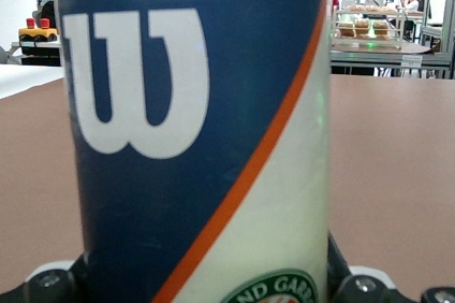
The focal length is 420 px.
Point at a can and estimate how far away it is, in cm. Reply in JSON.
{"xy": [194, 10], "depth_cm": 8.1}
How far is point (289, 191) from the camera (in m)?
0.095
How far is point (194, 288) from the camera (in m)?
0.092
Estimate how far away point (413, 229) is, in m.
0.373
